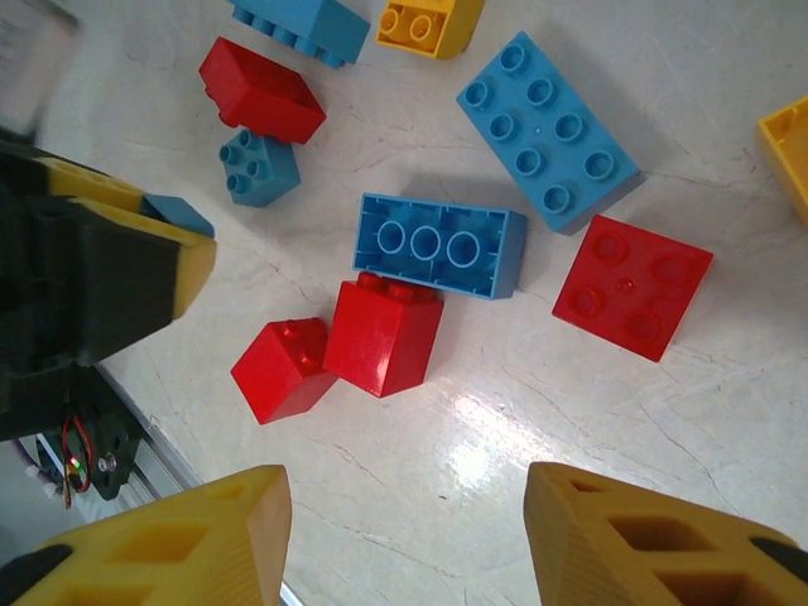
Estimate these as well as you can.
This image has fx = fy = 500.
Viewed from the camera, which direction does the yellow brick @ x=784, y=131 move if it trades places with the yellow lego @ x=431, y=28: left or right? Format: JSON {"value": "left"}
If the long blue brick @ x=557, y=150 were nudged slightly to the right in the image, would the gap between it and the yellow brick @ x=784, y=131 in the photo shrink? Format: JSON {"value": "yes"}
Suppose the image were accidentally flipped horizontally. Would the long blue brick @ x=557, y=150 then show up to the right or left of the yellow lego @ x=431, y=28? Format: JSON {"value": "left"}
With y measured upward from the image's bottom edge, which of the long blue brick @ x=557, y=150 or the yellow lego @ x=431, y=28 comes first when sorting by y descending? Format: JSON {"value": "the yellow lego"}
